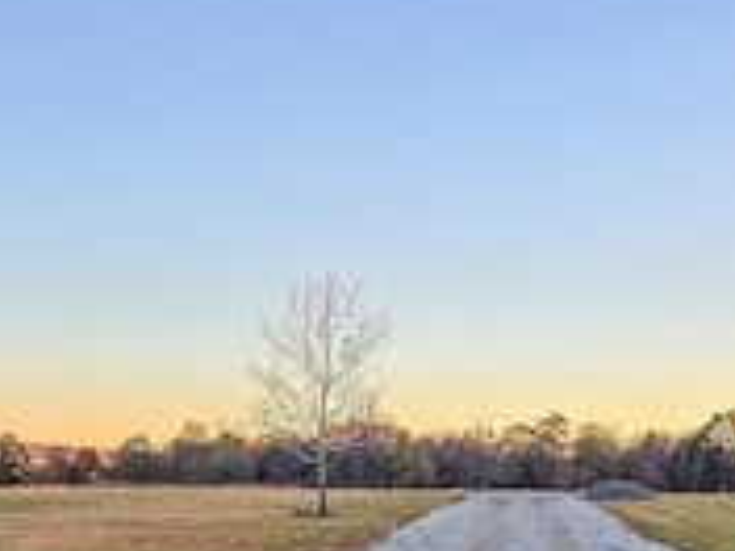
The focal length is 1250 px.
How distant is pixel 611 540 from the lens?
45.7 meters

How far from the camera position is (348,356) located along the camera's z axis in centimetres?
6303

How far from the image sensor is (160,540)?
40.1m

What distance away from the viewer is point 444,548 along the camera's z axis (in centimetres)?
3806

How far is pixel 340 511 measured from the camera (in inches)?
2696

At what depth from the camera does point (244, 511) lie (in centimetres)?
6617

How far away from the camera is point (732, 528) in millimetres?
57508

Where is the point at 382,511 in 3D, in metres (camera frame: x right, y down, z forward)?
(0.77, 13.36, 69.18)

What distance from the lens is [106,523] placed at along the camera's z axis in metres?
50.6

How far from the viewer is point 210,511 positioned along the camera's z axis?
65565 mm
